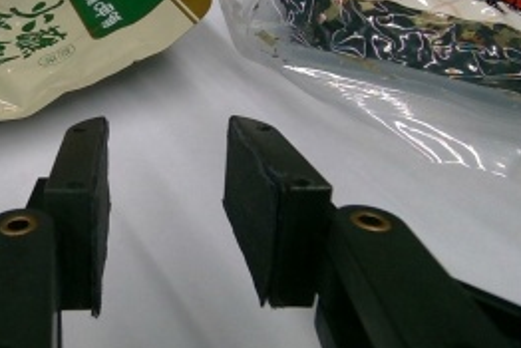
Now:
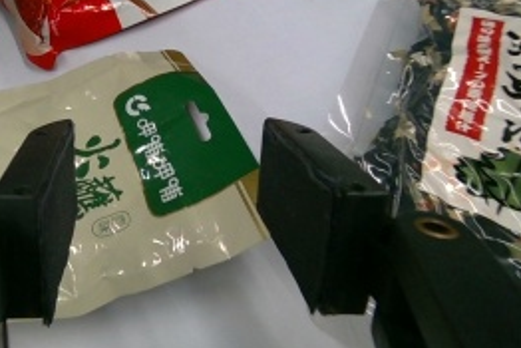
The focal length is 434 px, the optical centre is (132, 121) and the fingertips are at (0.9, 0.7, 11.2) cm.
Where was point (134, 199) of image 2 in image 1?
[77, 34]
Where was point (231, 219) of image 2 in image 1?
[165, 21]
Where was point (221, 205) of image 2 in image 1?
[156, 15]
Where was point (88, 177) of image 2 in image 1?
[35, 30]
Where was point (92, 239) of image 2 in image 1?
[39, 68]
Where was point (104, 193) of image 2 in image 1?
[50, 38]
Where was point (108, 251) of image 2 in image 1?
[54, 74]
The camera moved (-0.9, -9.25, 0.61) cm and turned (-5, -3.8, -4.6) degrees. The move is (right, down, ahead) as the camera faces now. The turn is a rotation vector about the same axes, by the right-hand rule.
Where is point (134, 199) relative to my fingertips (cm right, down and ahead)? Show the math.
In image 1: (77, 34)
Lens distortion: small
Corrected for the turn = (77, 34) rotated by (5, 3.8, 4.6) degrees = (114, -9)
Shift in y = -9 − 199 = -208 px
Pixels from centre = -9 − 121 = -130 px
Depth = (focal length × move down − pixels from centre × move ahead) ÷ shift = (434 × (-9.25) − (-130) × 0.61) ÷ (-208) = (-4014.5 − (-79.3)) ÷ (-208) = -3935.2 ÷ (-208) = 18.9 cm
Right of the camera = (x − centre x) × depth ÷ focal length = (134 − 132) × 18.9 ÷ 434 = 0.1 cm
Down from the camera = (y − centre y) × depth ÷ focal length = (199 − 121) × 18.9 ÷ 434 = 3.4 cm
From the fingertips = (right, down, depth) − fingertips = (0.1, 3.4, 18.9) − (0.9, 0.7, 11.2) = (-0.8, 2.7, 7.7) cm
Would closing now pinch that exact spot? no
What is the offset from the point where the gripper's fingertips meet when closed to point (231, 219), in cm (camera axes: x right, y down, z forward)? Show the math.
In image 1: (165, 21)
Lens distortion: small
Corrected for the turn = (165, 21) rotated by (5, 3.8, 4.6) degrees = (205, -16)
Shift in y = -16 − 219 = -235 px
Pixels from centre = -16 − 121 = -137 px
Depth = (focal length × move down − pixels from centre × move ahead) ÷ shift = (434 × (-9.25) − (-137) × 0.61) ÷ (-235) = (-4014.5 − (-83.57)) ÷ (-235) = -3930.93 ÷ (-235) = 16.7 cm
Right of the camera = (x − centre x) × depth ÷ focal length = (231 − 132) × 16.7 ÷ 434 = 3.8 cm
Down from the camera = (y − centre y) × depth ÷ focal length = (219 − 121) × 16.7 ÷ 434 = 3.8 cm
From the fingertips = (right, down, depth) − fingertips = (3.8, 3.8, 16.7) − (0.9, 0.7, 11.2) = (2.9, 3.1, 5.5) cm
Would closing now pinch that exact spot? no
